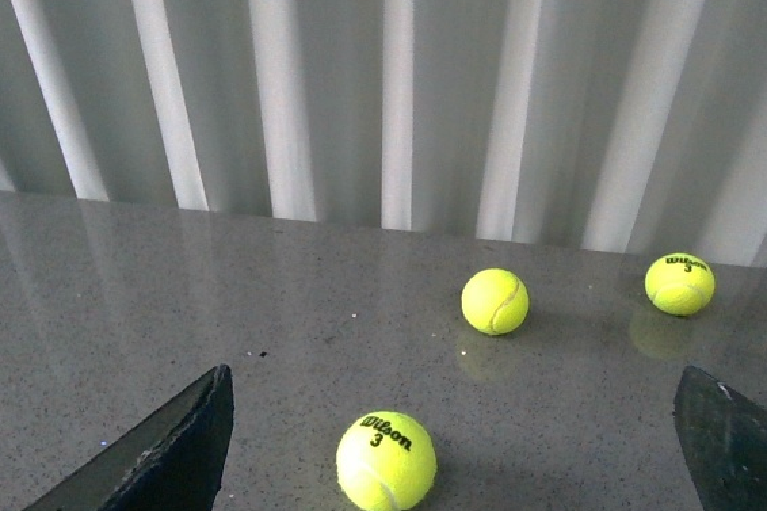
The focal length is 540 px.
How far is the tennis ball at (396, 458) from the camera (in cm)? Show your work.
Actual size: about 6.6 cm
Opposite edges: (337, 477), (433, 447)
Size in the image = sqrt((433 - 337)^2 + (477 - 447)^2) = 101 px
Depth = focal length * actual size / size in the image = 540 * 6.6 / 101 = 35.3 cm
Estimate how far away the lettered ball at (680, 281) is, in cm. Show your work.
Actual size: about 6.7 cm
Opposite edges: (680, 254), (680, 315)
Size in the image = 315 - 254 = 61 px
Depth = focal length * actual size / size in the image = 540 * 6.7 / 61 = 59.3 cm
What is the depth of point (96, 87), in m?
0.714
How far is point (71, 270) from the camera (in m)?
0.624
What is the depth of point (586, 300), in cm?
62.3
